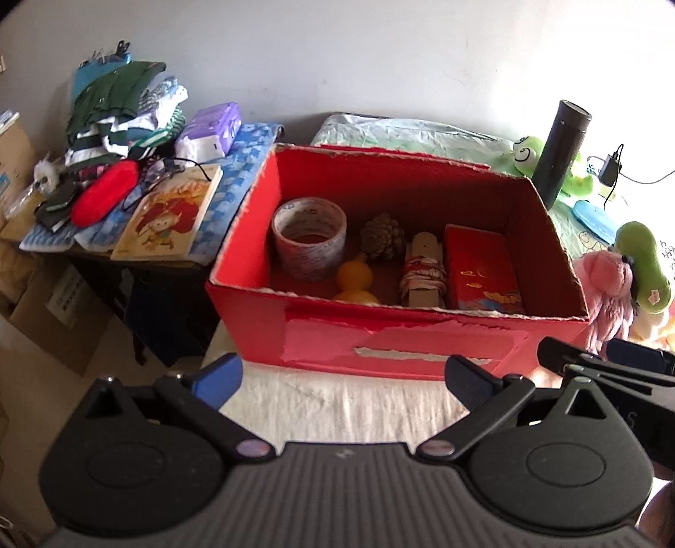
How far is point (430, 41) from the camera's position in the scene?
489mm

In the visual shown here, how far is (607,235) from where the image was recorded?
42.9 cm

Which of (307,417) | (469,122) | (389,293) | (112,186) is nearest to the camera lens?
(307,417)

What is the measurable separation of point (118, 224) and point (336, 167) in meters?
0.395

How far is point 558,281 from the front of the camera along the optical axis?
23.8 cm

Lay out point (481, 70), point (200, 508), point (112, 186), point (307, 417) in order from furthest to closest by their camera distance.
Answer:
point (481, 70)
point (112, 186)
point (307, 417)
point (200, 508)

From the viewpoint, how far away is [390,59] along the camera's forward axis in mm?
539

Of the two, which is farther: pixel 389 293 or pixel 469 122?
pixel 469 122

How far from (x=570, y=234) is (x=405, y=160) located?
0.358m

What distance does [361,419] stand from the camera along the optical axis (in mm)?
273

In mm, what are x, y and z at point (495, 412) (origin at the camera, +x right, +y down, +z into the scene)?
(40, 35, 73)

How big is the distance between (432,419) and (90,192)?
2.012 ft

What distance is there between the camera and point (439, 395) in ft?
0.945

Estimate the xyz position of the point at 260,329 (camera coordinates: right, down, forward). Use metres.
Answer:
(-0.067, 0.037, 0.238)

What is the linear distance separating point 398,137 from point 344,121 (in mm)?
126

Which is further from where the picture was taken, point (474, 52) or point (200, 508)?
point (474, 52)

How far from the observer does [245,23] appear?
492 mm

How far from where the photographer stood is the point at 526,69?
47.7 centimetres

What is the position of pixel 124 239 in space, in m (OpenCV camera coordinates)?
(-0.346, -0.065, 0.399)

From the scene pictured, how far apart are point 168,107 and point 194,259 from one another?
0.385m

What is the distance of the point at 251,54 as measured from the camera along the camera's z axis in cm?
55.5

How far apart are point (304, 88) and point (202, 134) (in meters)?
0.273

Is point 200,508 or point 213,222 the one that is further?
point 213,222
